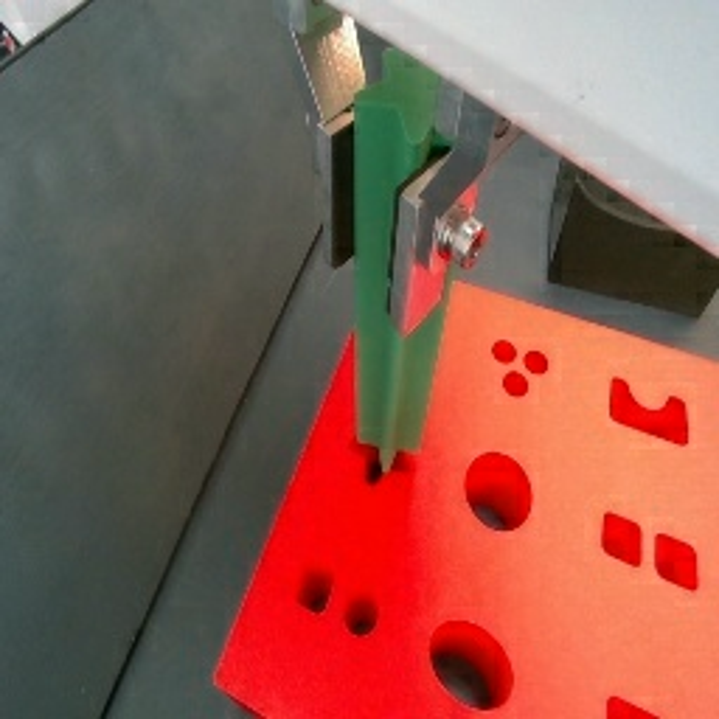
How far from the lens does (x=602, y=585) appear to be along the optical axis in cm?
21.2

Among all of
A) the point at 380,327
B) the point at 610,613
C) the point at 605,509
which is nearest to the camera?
the point at 380,327

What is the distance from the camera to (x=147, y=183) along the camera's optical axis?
0.307 metres

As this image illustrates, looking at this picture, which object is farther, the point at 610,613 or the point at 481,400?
the point at 481,400

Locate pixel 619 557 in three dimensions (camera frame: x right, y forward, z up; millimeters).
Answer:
(143, 233, -78)

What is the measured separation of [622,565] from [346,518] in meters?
0.138

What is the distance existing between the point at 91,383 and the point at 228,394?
90 mm

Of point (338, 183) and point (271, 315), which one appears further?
point (271, 315)

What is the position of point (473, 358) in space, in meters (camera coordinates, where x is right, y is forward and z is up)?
(0.078, 0.281, 0.002)

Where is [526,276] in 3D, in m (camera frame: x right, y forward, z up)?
(0.154, 0.385, 0.057)

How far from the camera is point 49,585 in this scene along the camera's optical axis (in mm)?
230

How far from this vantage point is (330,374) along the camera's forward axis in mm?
344

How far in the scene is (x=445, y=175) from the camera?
0.107m

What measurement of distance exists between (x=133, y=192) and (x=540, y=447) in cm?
29.0

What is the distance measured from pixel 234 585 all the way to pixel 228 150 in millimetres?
253

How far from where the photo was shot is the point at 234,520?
290mm

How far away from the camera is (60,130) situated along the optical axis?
0.900 ft

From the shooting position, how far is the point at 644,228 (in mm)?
325

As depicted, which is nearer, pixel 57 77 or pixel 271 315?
pixel 57 77

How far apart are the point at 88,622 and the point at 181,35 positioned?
32.2cm

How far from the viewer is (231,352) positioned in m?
0.329

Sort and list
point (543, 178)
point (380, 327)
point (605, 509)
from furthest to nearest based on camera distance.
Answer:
point (543, 178) → point (605, 509) → point (380, 327)

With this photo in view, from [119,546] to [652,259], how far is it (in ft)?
1.323
